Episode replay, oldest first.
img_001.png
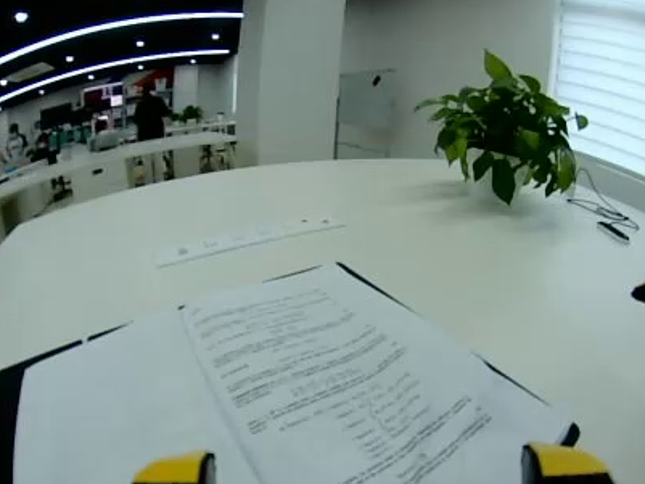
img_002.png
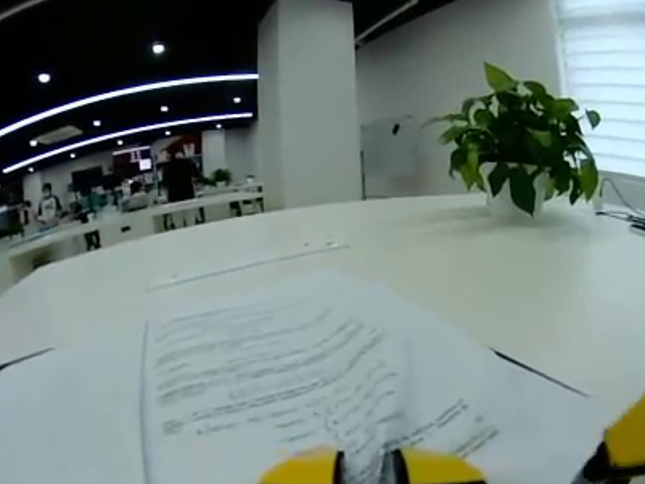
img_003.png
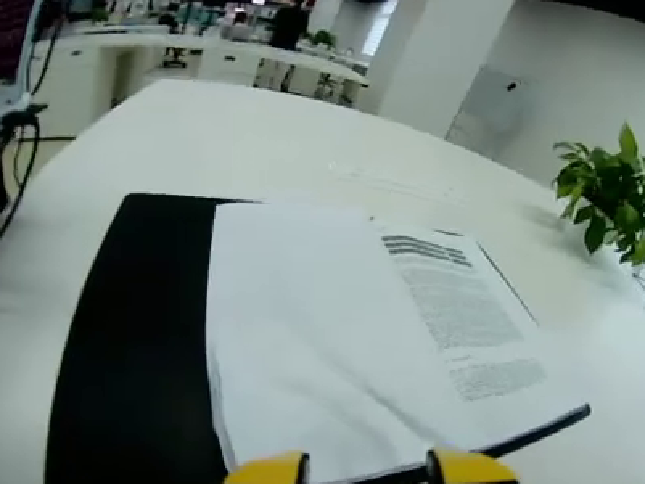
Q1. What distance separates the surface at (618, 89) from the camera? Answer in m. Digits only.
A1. 1.8

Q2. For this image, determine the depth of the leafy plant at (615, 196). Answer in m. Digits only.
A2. 0.6

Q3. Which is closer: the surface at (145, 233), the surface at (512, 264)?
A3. surface at (145, 233)

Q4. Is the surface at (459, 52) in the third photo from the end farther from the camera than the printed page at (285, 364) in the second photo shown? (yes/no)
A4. Yes

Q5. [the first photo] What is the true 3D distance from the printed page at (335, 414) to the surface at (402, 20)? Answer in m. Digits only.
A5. 3.7

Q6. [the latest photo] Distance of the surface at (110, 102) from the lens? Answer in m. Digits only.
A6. 2.2

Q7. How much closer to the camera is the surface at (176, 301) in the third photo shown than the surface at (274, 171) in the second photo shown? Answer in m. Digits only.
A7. 2.6

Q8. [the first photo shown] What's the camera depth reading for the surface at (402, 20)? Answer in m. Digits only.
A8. 2.9

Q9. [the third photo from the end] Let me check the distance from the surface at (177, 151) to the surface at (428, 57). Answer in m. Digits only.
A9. 3.4

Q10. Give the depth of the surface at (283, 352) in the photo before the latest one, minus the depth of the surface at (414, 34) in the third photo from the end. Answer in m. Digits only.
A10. -2.6

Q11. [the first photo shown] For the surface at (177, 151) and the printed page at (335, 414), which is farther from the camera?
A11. surface at (177, 151)

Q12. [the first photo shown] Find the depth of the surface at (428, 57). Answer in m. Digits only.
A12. 2.7

